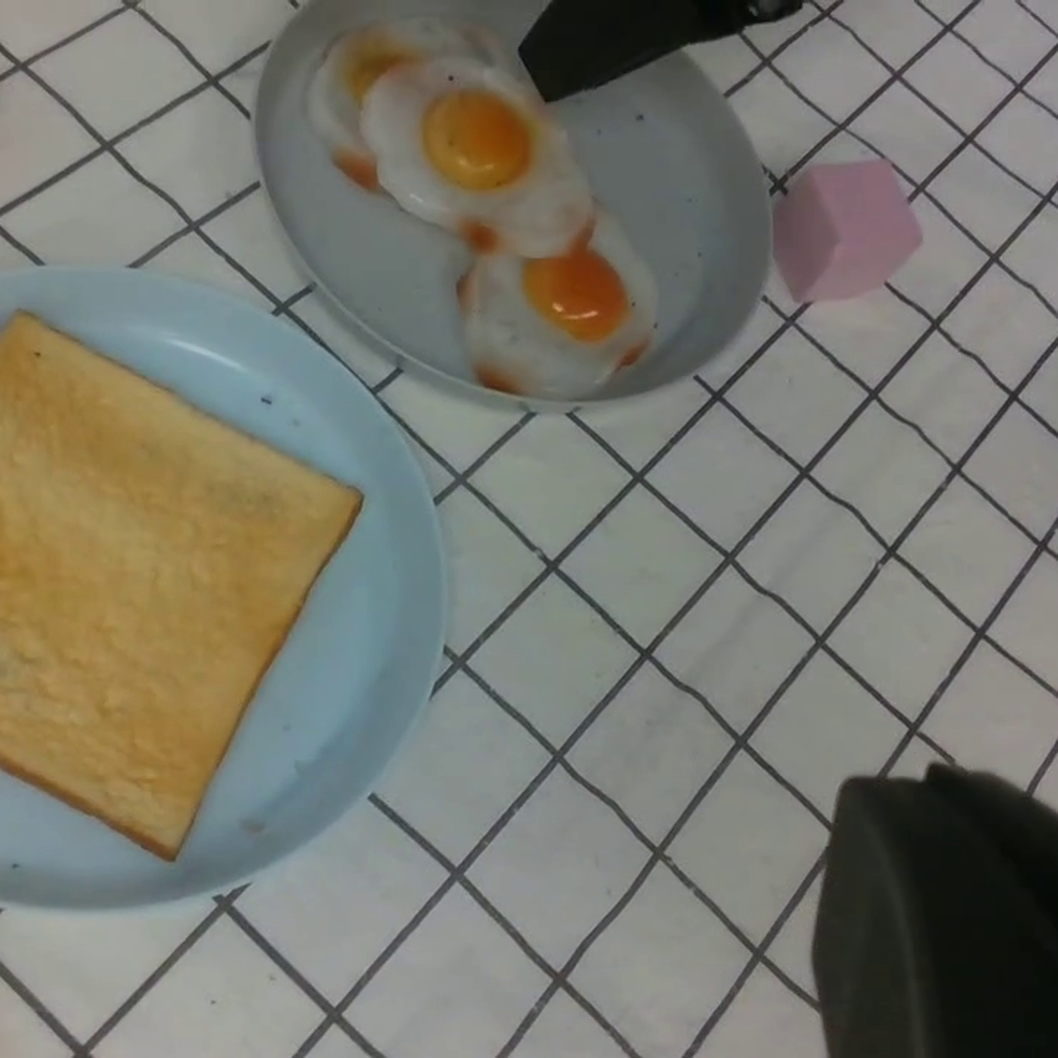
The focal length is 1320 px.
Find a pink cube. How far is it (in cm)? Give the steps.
Pixel: (850, 237)
Endpoints: (813, 167), (869, 290)
Size in pixels = √((869 - 813)² + (290 - 167)²) = 135 px
Physical size ≈ 5.1 cm
Depth = focal length × physical size / size in pixels = 1320 × 5.1 / 135 = 49.9 cm
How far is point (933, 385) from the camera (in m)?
0.496
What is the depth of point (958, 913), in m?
0.089
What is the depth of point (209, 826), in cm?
34.9
